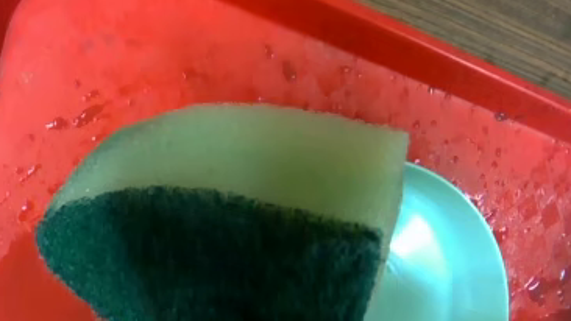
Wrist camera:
Prompt: Report the depth value at point 5,242. Give it in centimeters.
Response: 17.3 cm

Prompt: How much is the distance from point 475,161 to point 407,7? Give it in centimeters.
Response: 8.0 cm

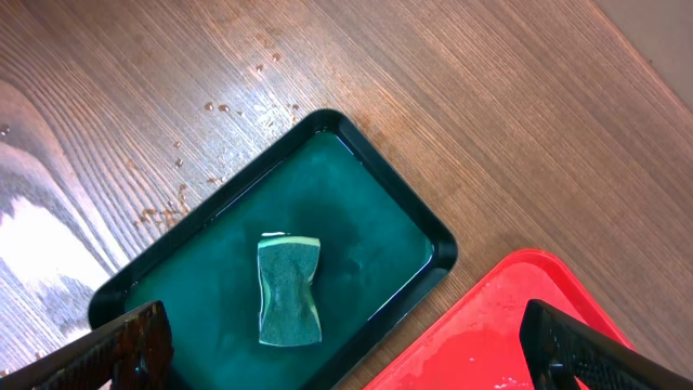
Prompt: Report the depth value at point 88,332. Give it in centimeters.
Response: 30.8 cm

Prompt: How much is the distance from point 575,358 to point 387,66? Give it in centimeters.
Response: 34.9 cm

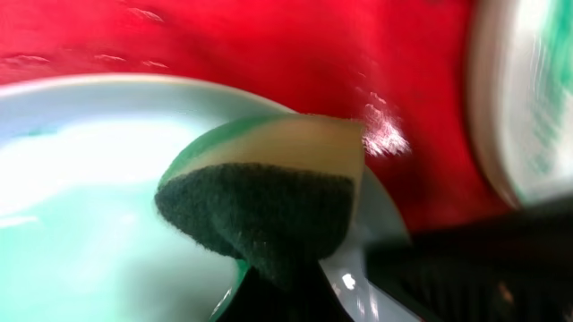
Prompt: Report the depth value at point 460,187. Give it in centimeters.
Response: 14.6 cm

Prompt: How much is the distance from point 432,63 to point 89,16? Give it in centimeters.
Response: 13.2 cm

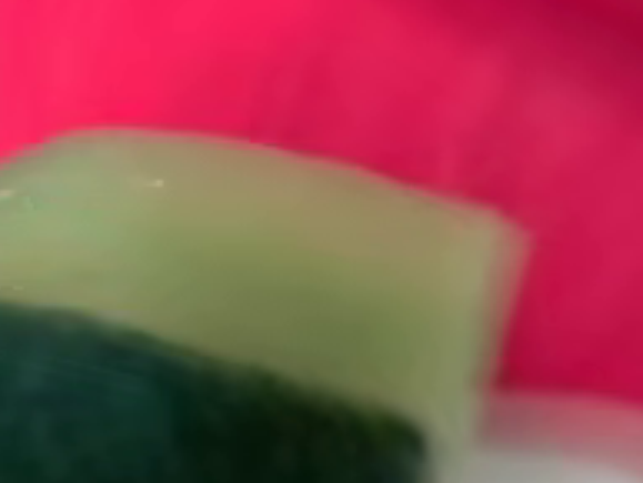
Prompt: Report the depth value at point 494,201. Give it in centimeters.
Response: 18.6 cm

Prompt: How much is the distance from point 518,44 to point 71,4? Give it in centimeters.
Response: 7.4 cm

